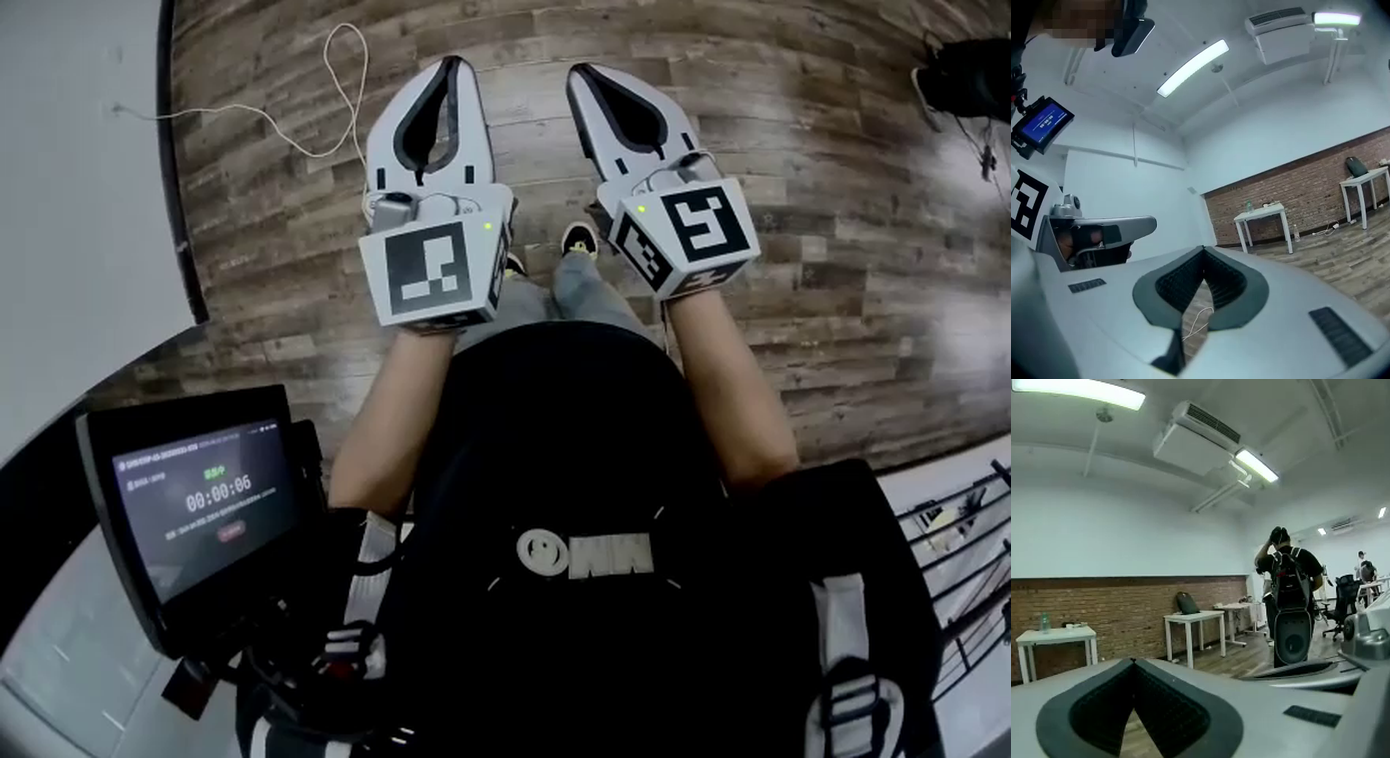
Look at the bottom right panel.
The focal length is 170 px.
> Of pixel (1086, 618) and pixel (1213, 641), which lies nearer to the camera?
pixel (1086, 618)
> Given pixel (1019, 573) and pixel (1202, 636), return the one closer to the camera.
pixel (1019, 573)
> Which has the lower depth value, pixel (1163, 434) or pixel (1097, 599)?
pixel (1163, 434)
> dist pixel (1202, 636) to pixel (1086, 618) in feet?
7.1 feet
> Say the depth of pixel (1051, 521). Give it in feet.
5.2 feet
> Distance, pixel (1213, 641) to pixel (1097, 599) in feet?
8.2 feet
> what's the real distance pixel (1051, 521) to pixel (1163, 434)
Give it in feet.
5.9 feet
